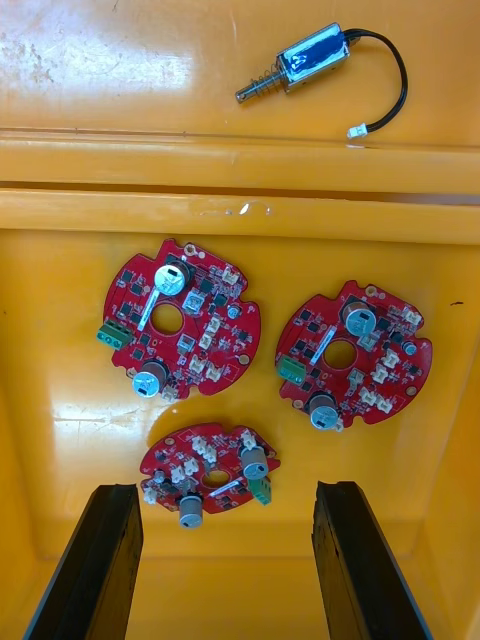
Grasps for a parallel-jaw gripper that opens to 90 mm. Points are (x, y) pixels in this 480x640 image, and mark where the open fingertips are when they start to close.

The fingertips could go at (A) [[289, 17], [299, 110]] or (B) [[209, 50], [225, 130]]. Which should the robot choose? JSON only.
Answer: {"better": "A", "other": "misses"}

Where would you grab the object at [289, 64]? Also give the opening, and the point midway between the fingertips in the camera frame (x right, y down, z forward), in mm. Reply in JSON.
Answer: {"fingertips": [[299, 11], [322, 103]], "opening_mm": 40, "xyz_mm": [38, -118, 184]}

